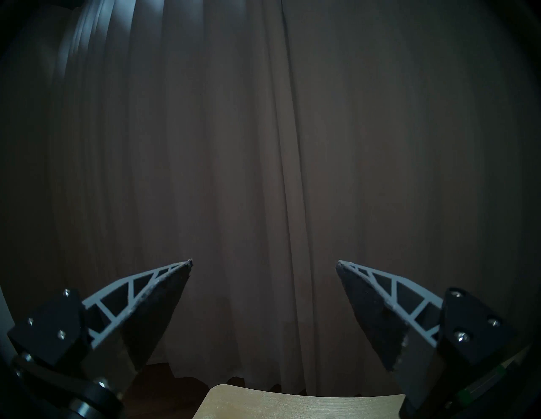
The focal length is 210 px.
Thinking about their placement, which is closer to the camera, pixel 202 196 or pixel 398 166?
pixel 398 166

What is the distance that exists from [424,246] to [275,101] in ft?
2.32

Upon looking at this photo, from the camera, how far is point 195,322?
2.924 ft

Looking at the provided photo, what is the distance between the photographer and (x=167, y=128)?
2.703ft

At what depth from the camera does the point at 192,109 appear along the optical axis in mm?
789

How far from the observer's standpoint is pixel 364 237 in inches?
26.58

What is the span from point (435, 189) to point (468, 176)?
126mm

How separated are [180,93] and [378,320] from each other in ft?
3.20

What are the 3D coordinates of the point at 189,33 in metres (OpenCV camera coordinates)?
(-0.334, -0.756, 0.760)

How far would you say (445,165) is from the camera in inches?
22.41

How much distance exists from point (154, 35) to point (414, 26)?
3.614 ft

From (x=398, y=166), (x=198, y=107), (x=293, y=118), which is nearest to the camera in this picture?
(x=398, y=166)

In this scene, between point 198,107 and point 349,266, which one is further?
point 198,107

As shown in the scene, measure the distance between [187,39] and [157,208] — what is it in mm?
745

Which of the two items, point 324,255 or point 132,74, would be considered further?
point 132,74

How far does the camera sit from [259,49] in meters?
0.69

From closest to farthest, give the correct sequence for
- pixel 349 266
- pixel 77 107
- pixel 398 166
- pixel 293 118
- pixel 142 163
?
1. pixel 349 266
2. pixel 398 166
3. pixel 293 118
4. pixel 142 163
5. pixel 77 107

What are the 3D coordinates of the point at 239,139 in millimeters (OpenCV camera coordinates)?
(-103, -255, 750)

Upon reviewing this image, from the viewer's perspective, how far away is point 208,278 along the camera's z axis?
85.1cm

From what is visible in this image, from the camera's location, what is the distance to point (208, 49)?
0.74 m

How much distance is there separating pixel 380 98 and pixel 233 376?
132.8 cm

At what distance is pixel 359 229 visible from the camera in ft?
2.22

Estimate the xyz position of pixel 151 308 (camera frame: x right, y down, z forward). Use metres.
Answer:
(-0.044, 0.038, 0.072)
